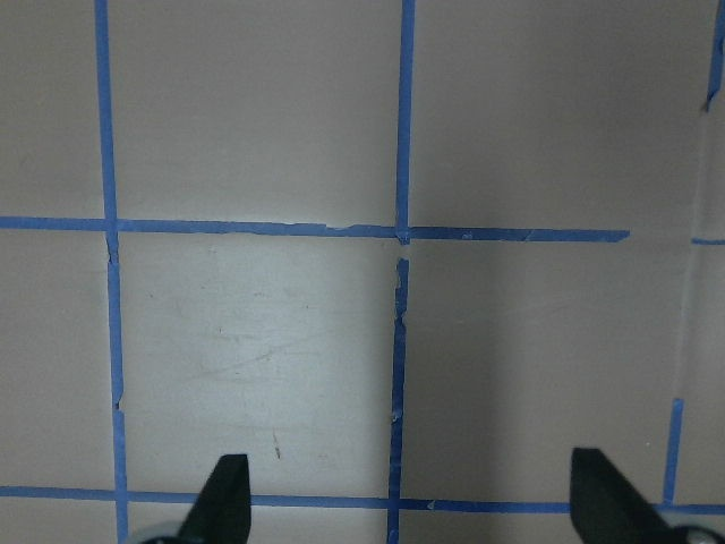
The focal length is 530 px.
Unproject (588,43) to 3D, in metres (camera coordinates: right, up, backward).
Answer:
(0.174, 0.180, -0.409)

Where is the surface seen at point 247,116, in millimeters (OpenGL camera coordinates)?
(-94, 126, -419)

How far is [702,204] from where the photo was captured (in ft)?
1.397

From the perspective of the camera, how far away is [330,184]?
1.397 ft

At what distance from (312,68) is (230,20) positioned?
2.86 inches

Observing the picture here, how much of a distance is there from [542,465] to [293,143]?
346 mm

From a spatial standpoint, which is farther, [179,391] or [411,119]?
[179,391]

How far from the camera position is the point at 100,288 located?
439mm

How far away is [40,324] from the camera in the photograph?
1.457 feet

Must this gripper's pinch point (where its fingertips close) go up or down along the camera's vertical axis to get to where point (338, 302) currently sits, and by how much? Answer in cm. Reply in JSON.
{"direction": "up", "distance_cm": 3.4}

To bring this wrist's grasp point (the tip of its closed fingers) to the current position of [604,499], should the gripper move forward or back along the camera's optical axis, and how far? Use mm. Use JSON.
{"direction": "back", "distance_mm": 36}

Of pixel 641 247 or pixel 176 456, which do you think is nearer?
pixel 641 247

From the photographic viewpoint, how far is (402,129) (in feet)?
1.376

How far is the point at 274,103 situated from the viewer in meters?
0.418

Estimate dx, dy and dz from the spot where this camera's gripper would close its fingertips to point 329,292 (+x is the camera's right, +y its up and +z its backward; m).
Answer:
(-0.043, 0.042, -0.278)

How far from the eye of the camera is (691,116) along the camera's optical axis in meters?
0.416

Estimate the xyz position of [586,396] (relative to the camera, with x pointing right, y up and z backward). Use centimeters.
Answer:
(18.8, -10.4, -44.9)

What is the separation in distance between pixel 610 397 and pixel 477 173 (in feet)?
0.729

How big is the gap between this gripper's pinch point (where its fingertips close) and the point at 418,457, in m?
0.316

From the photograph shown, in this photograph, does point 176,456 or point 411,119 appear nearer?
point 411,119

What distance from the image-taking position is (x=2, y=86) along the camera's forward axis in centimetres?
41.7

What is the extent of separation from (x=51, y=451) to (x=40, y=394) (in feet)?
0.171

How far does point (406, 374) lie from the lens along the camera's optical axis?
447 mm

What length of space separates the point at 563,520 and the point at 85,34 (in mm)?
570

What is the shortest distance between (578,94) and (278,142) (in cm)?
24.1
